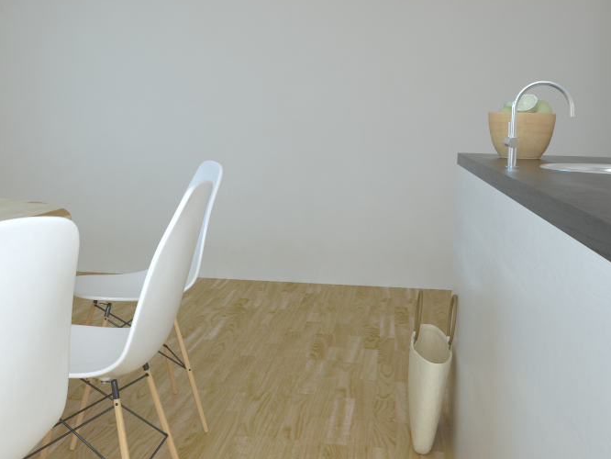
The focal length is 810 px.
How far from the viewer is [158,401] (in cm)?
217

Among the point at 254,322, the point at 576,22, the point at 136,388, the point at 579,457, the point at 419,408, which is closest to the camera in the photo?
the point at 579,457

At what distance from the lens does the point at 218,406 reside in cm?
301

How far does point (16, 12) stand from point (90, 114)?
2.73ft

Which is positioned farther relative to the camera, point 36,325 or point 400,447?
point 400,447

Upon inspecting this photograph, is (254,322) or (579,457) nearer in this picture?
(579,457)

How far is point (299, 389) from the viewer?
3217 mm

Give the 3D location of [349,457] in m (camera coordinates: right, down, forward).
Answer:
(0.14, 0.71, 2.59)

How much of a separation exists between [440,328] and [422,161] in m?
1.29

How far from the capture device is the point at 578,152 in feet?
16.4

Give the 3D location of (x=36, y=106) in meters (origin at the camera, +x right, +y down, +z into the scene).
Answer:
(-1.79, -0.82, 5.34)

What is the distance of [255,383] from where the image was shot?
3277 millimetres

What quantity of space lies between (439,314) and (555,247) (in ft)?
11.3

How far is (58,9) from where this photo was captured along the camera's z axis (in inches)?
206

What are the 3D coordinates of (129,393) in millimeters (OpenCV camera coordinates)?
(-669, 621, 3113)

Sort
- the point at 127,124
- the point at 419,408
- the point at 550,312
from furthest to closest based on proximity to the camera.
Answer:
the point at 127,124 → the point at 419,408 → the point at 550,312

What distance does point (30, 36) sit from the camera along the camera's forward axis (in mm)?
5282

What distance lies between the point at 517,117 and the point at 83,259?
3.71 meters

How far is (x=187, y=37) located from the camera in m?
5.17

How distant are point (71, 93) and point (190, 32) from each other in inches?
35.3

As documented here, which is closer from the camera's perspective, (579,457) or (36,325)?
(579,457)

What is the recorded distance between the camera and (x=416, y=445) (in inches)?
102

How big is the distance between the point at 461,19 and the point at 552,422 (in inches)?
165
